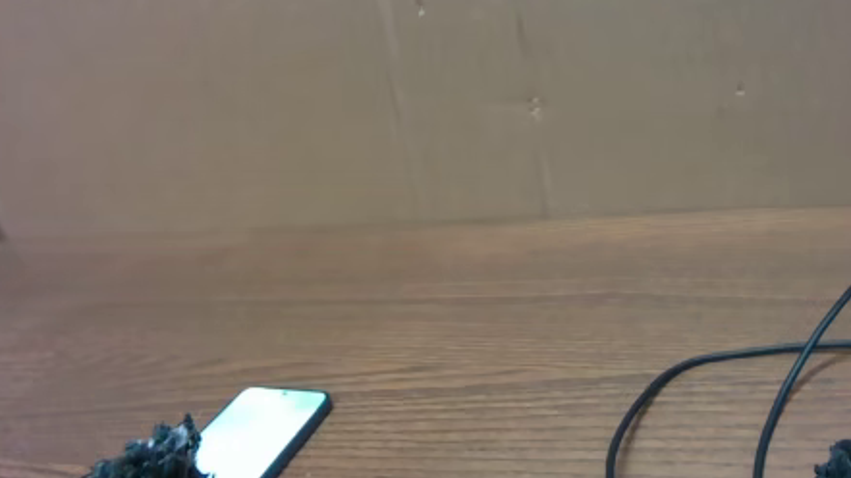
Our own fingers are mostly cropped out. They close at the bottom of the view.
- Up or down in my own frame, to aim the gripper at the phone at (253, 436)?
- Down.
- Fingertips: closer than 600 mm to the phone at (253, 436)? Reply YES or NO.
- YES.
